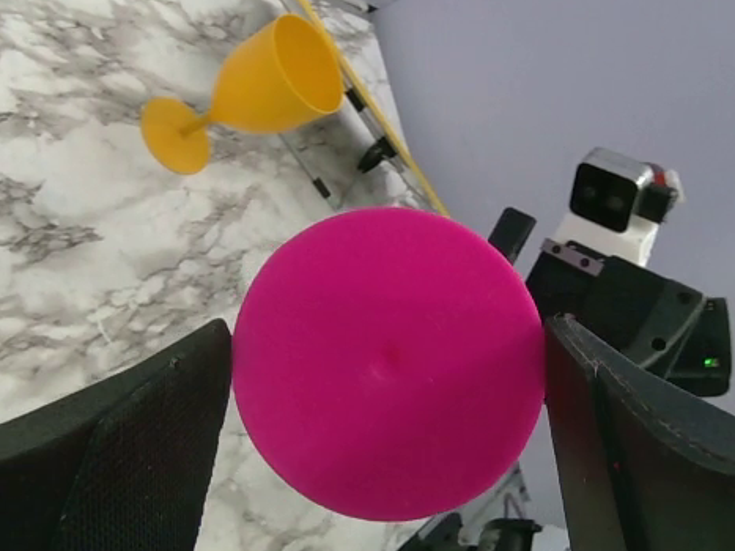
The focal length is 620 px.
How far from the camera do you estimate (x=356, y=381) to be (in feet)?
0.449

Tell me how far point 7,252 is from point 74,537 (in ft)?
1.361

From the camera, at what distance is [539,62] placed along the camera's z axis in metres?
0.883

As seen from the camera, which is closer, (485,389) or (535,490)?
(485,389)

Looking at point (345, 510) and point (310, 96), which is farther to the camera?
point (310, 96)

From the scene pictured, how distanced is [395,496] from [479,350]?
0.037 meters

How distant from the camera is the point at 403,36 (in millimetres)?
999

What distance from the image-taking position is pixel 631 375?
0.100m

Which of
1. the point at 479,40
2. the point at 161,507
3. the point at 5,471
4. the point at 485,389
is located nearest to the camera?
the point at 5,471

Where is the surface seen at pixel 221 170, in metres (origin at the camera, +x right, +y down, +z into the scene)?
(-0.144, -0.104, 0.620)

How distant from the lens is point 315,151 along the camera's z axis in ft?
2.490

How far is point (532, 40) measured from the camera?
2.901 ft

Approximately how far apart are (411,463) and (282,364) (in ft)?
0.117

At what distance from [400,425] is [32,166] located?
1.410 ft

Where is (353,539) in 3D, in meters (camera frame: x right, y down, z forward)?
(-0.014, 0.269, 0.641)

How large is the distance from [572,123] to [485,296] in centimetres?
81.1

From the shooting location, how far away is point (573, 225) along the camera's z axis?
399 millimetres

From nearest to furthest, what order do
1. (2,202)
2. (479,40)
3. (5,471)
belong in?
(5,471) → (2,202) → (479,40)

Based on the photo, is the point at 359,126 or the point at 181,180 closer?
the point at 181,180

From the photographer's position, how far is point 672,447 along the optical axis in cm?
7.2

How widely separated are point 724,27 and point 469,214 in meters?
0.432

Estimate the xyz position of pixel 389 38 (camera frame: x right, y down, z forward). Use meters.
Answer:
(0.037, -0.394, 1.015)

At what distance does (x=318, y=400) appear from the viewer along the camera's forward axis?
138mm
